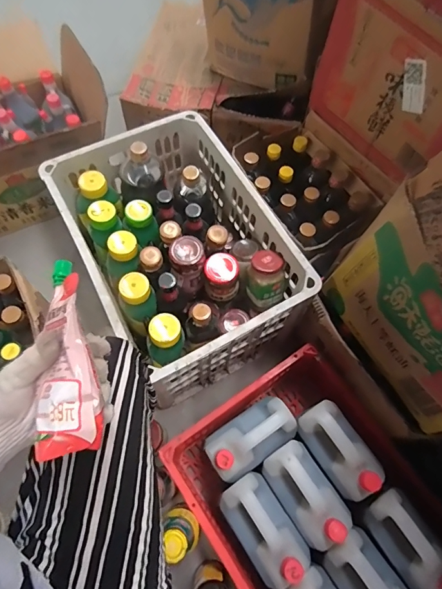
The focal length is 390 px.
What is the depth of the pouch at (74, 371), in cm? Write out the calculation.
Opposite edges: (67, 260), (63, 457)
True size ~ 17.3 cm
Size in pixels = sqrt((67 - 63)**2 + (457 - 260)**2) = 197 px
Depth = focal length * true size / size in pixels = 390 * 17.3 / 197 = 34.2 cm
